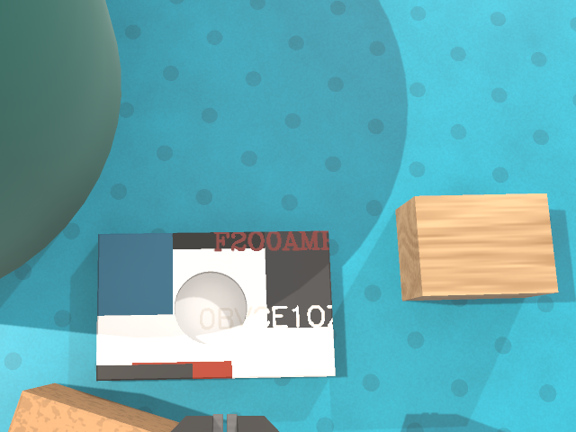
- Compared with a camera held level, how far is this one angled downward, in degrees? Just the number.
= 77
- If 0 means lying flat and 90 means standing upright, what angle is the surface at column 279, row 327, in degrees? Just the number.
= 0
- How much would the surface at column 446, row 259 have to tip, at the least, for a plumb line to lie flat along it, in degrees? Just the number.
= 90
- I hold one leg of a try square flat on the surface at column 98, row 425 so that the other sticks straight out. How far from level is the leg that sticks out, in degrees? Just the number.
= 90
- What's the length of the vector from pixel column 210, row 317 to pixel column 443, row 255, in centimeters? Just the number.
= 8
